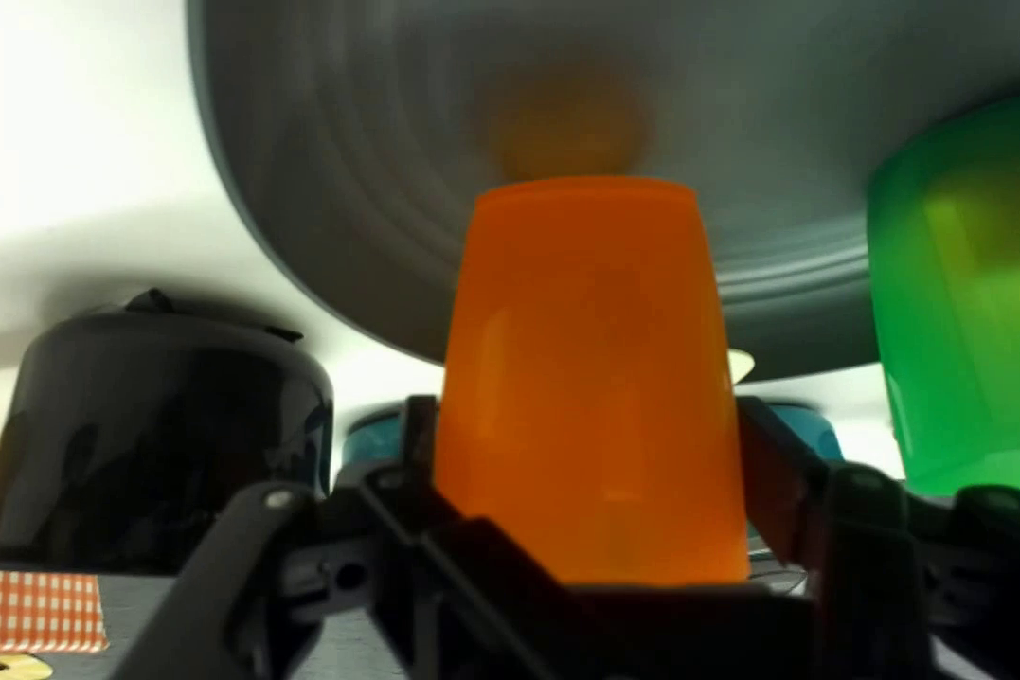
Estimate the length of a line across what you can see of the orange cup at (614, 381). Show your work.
Actual span ≈ 5.9 cm
Opposite edges: (444, 390), (729, 376)
Apparent span = sqrt((729 - 444)^2 + (390 - 376)^2) = 285 px
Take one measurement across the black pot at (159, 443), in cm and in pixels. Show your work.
Actual span ≈ 9.1 cm
Opposite edges: (144, 574), (155, 289)
Apparent span = sqrt((155 - 144)^2 + (574 - 289)^2) = 285 px
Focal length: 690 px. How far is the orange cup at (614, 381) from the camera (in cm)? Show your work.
Depth = focal length * actual span / apparent span = 690 * 5.9 / 285 = 14.3 cm
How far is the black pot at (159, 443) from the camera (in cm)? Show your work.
Depth = focal length * actual span / apparent span = 690 * 9.1 / 285 = 22.0 cm
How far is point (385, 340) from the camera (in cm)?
19.4
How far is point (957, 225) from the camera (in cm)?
15.5
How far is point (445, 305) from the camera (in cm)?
21.1
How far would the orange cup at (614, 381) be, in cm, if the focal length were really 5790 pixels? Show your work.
Depth = focal length * actual span / apparent span = 5790 * 5.9 / 285 = 119.9 cm
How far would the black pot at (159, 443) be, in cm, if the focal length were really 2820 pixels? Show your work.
Depth = focal length * actual span / apparent span = 2820 * 9.1 / 285 = 90.0 cm
